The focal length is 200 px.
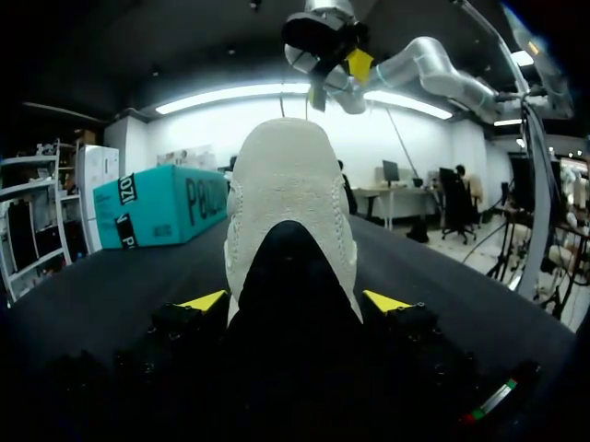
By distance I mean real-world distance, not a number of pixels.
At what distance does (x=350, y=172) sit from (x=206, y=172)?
3.211 metres

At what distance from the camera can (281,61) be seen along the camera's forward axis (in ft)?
7.708

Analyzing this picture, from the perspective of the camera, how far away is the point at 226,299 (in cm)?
10.1

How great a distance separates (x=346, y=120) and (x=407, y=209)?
215.6 cm

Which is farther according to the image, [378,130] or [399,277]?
[378,130]

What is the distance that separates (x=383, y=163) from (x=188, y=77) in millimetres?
3575

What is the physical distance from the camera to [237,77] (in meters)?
2.343

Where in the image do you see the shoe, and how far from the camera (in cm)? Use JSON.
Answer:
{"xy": [286, 185], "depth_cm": 7.2}

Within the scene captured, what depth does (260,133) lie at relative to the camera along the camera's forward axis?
0.075m

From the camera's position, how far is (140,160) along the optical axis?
2.685m

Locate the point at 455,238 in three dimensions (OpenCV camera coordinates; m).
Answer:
(2.564, 0.193, 2.340)

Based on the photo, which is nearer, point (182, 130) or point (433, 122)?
point (182, 130)

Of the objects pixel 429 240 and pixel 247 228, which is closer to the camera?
pixel 247 228

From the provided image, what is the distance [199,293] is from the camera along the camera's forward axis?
0.535ft

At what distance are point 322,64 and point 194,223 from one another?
0.401m

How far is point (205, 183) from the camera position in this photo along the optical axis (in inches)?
18.31

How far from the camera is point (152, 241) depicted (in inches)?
12.65

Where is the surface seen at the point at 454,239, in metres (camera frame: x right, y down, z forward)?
(2.470, 0.216, 2.275)
